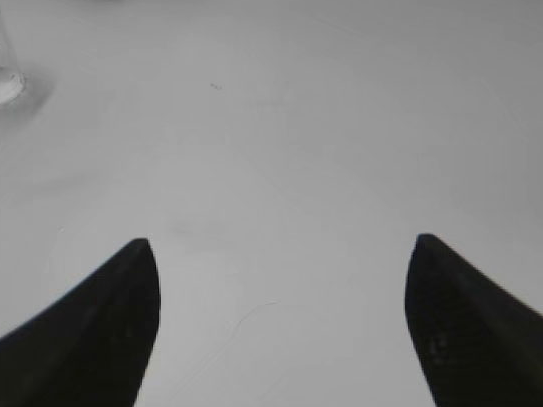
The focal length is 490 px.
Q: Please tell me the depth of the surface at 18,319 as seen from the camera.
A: 0.340 meters or so.
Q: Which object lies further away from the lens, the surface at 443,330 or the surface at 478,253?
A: The surface at 478,253 is further away.
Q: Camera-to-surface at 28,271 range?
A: Looks like 0.358 meters.
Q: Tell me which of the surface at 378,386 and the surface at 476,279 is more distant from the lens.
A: Looks like the surface at 378,386.
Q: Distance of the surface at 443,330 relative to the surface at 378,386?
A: Just about 0.244 meters.
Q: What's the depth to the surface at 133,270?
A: 0.104 meters or so.
